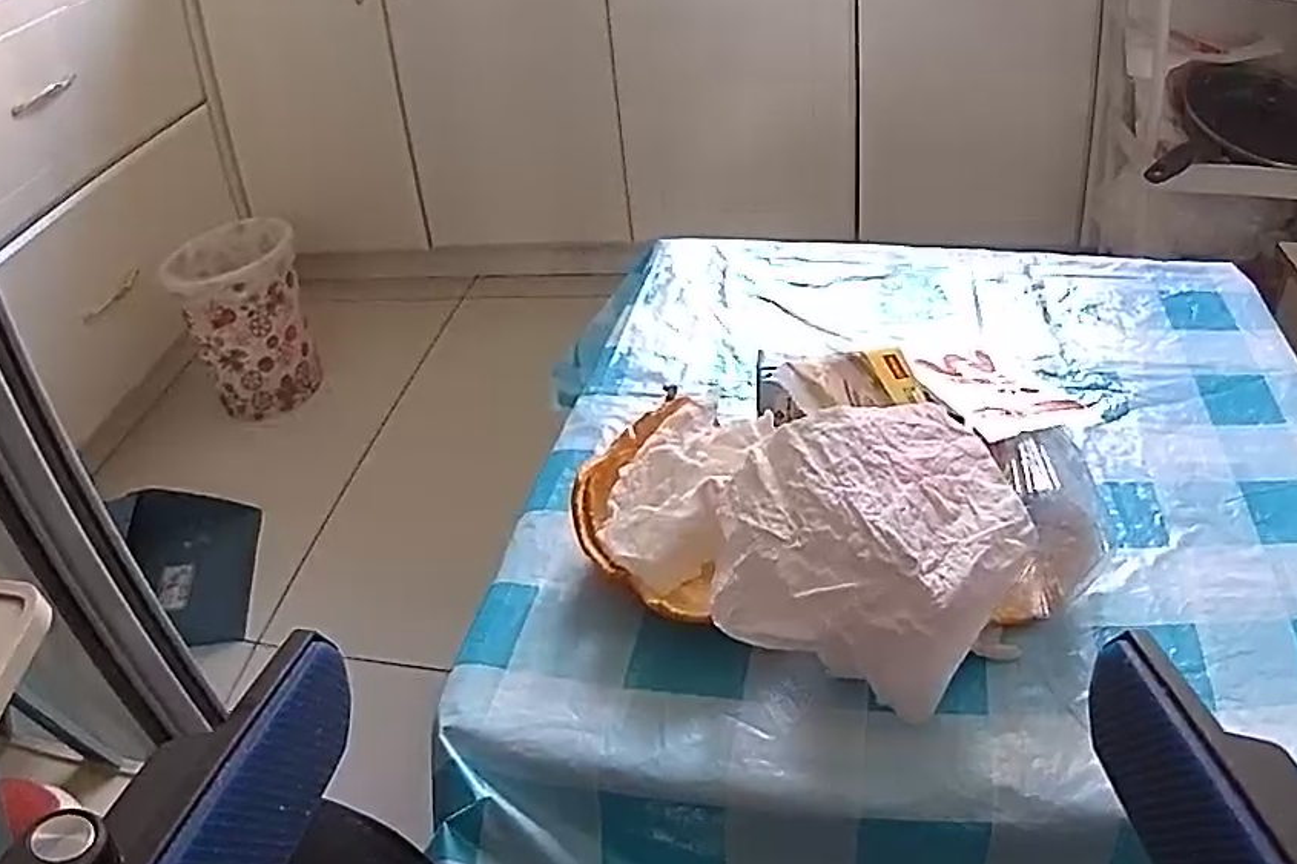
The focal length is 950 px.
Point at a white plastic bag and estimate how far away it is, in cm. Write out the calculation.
Location: (877, 533)
Opposite edges: (746, 461), (987, 625)
Apparent size = √((987 - 746)² + (625 - 461)²) = 292 px
Real size ≈ 13.0 cm
Depth = focal length × real size / apparent size = 950 × 13.0 / 292 = 42.3 cm
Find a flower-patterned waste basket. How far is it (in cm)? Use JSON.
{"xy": [238, 290], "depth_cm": 124.4}
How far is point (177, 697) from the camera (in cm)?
60.4
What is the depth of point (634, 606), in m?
0.465
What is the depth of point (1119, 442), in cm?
54.7
